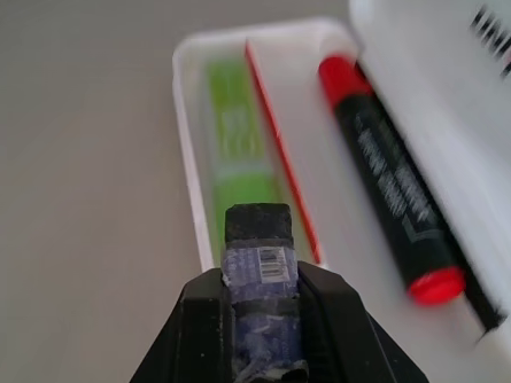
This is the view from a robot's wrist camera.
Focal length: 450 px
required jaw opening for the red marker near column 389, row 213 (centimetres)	2
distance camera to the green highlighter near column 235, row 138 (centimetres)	19
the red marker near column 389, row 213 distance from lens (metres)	0.16
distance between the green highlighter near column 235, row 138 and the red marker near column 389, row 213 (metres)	0.07
